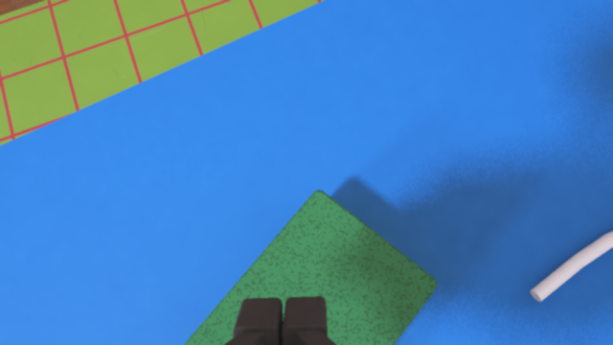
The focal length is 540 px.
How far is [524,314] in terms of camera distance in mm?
248

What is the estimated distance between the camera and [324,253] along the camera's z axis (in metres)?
0.226

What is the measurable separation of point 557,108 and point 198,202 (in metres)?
0.191

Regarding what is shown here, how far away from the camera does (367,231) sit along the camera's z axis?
0.228 m

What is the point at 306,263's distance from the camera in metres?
0.225

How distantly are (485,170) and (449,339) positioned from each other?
0.085 m

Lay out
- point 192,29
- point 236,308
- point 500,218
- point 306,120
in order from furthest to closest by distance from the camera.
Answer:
point 192,29
point 306,120
point 500,218
point 236,308

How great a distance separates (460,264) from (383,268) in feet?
0.175

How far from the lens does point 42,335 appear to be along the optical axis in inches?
10.04

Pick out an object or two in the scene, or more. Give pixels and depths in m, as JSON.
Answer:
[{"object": "sponge", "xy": [332, 270], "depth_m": 0.224}]

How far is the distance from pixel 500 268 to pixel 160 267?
16.3 cm

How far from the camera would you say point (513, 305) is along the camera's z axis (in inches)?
9.84

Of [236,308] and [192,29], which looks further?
[192,29]

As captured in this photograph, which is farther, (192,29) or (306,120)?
(192,29)

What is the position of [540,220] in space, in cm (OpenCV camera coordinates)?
(11.3, 2.3, 26.1)

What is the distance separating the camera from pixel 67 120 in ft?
0.950

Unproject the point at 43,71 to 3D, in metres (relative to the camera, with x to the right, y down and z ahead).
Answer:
(-0.147, -0.056, 0.301)

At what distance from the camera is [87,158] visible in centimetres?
28.2
